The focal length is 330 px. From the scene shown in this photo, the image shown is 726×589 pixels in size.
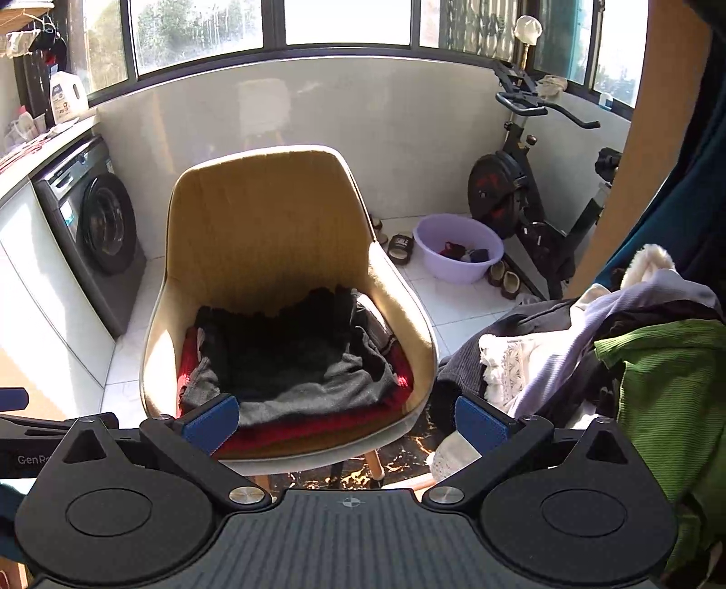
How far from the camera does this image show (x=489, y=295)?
1495 millimetres

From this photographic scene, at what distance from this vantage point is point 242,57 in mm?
1194

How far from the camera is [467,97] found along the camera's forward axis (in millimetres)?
1467

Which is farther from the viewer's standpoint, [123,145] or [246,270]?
[123,145]

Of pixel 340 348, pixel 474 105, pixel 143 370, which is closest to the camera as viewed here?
pixel 143 370

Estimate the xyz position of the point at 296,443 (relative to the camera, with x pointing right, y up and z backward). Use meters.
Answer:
(-0.082, -0.222, -0.573)

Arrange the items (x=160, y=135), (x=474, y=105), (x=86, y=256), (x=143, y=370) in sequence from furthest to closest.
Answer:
(x=474, y=105), (x=160, y=135), (x=86, y=256), (x=143, y=370)

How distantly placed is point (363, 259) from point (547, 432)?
0.666 m

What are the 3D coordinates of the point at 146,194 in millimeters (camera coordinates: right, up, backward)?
(-979, 618, -1418)

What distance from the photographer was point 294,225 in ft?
2.266

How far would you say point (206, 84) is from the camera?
3.801 ft

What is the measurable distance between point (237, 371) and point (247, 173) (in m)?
0.393

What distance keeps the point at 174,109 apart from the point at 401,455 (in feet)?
5.470

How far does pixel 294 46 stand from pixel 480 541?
71.44 inches

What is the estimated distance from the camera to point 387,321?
26.02 inches

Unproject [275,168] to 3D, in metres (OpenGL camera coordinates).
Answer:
(-0.137, 0.303, -0.638)

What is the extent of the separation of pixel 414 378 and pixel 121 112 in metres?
1.623

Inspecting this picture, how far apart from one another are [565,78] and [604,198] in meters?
1.066

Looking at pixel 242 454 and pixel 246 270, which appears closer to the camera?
pixel 242 454

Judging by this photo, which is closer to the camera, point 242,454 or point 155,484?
point 155,484

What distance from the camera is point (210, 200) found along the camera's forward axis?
631 millimetres

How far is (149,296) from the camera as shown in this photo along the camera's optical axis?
1.488 metres

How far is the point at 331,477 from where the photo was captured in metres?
0.944
